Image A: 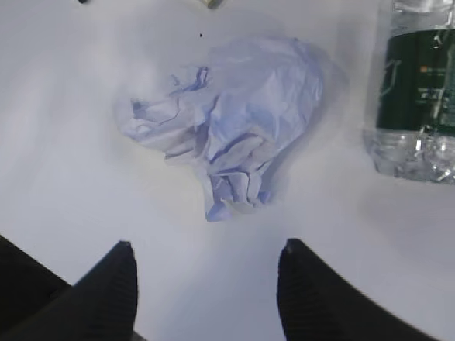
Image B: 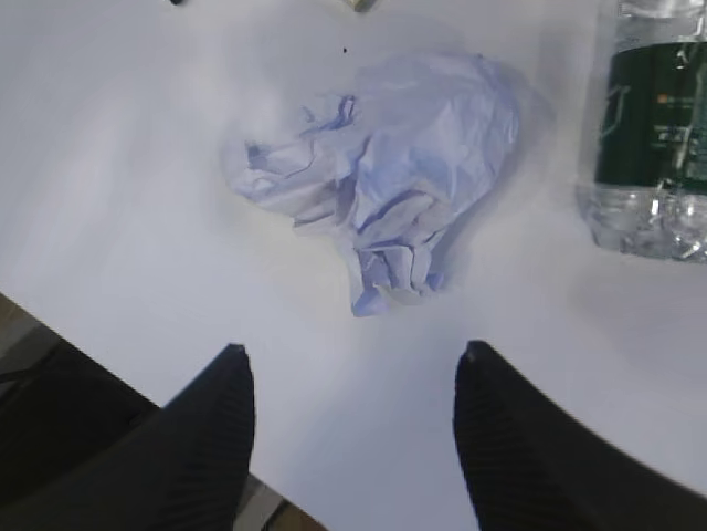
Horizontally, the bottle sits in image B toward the right.
